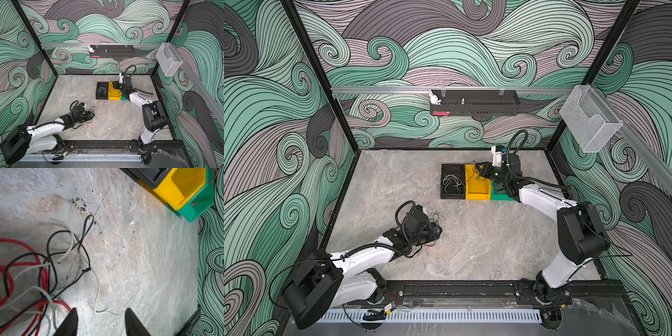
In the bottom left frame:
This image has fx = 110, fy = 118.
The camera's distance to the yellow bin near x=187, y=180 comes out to twenty-seven centimetres.
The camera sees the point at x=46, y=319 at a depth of ten centimetres.
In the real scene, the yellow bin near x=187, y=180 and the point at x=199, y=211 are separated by thirteen centimetres, point to point.
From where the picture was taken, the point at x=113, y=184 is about seventeen centimetres away.
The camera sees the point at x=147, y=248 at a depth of twenty-four centimetres.
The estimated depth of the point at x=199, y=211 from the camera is thirty-five centimetres.
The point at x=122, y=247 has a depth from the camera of nineteen centimetres.
